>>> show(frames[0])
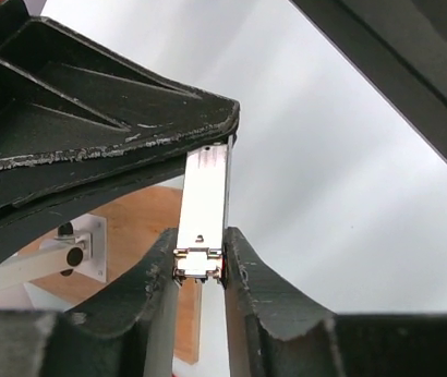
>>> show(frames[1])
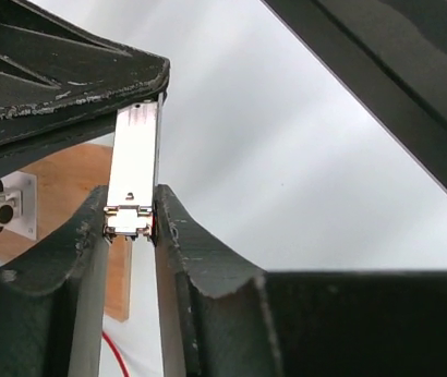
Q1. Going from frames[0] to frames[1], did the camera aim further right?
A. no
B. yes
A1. B

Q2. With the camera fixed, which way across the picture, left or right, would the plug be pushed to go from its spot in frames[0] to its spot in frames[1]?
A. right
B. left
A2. B

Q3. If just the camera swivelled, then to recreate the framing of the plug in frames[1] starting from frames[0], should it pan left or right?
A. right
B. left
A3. A

